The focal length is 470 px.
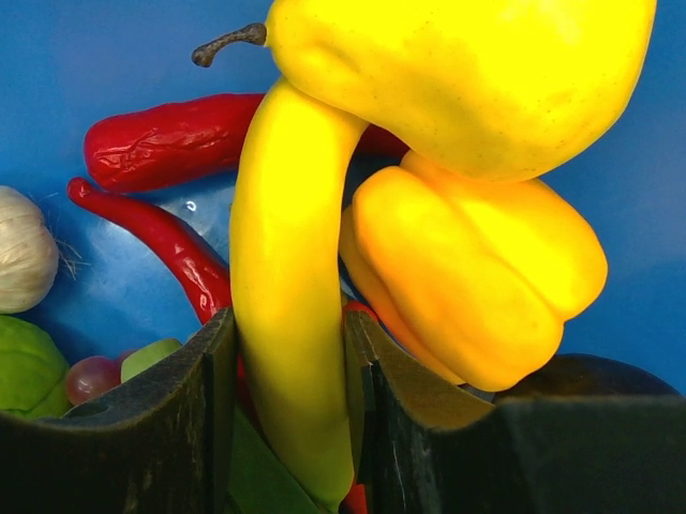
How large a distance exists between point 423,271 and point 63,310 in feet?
0.47

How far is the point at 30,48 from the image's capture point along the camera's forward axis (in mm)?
178

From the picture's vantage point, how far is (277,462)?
13.1 cm

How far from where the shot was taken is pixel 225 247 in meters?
0.18

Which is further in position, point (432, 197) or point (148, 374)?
point (432, 197)

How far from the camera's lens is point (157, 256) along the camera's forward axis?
0.19 metres

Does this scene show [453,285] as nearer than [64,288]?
Yes

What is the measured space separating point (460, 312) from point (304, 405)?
54mm

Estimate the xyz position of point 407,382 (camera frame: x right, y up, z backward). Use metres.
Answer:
(0.012, -0.023, -0.086)

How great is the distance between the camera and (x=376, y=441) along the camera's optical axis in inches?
3.32

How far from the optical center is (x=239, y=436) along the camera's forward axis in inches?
5.03

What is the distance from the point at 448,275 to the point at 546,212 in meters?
0.04

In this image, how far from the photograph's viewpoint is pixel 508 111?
103 millimetres

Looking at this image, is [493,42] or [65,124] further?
[65,124]

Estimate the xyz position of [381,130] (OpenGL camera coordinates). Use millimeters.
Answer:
(13, 44, -162)

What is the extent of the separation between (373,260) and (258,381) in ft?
0.18

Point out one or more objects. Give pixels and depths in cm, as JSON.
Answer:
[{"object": "yellow banana", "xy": [288, 268], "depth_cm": 12.5}]

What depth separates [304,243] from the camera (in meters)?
0.13
